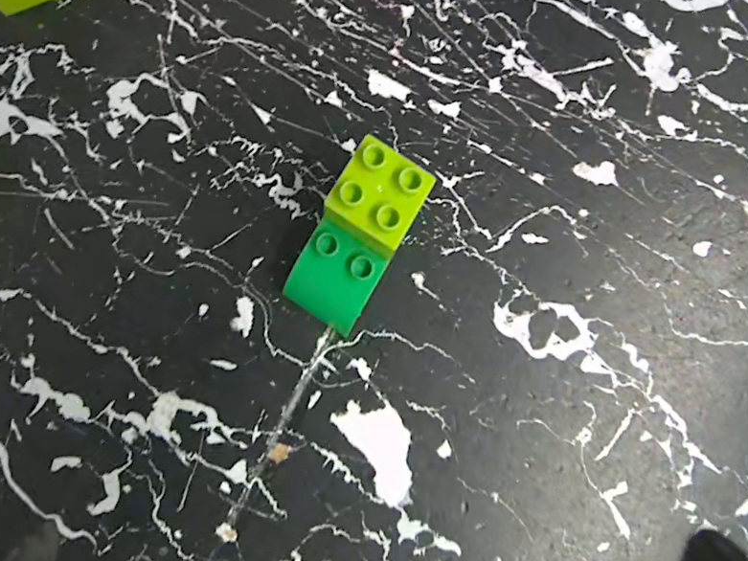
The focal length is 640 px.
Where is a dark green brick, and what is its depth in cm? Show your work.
Position in the image: (332, 280)
Edge pixels: (301, 255), (369, 297)
Span in pixels = √((369 − 301)² + (297 − 255)²) = 80 px
Actual span ≈ 3.1 cm
Distance = focal length × actual span / span in pixels = 640 × 3.1 / 80 = 24.8 cm
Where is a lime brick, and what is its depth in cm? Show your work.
Position in the image: (380, 190)
Edge pixels: (353, 234), (403, 157)
Span in pixels = √((403 − 353)² + (234 − 157)²) = 92 px
Actual span ≈ 3.4 cm
Distance = focal length × actual span / span in pixels = 640 × 3.4 / 92 = 23.7 cm
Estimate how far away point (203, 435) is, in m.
0.255
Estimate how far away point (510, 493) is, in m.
0.255
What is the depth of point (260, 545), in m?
0.247
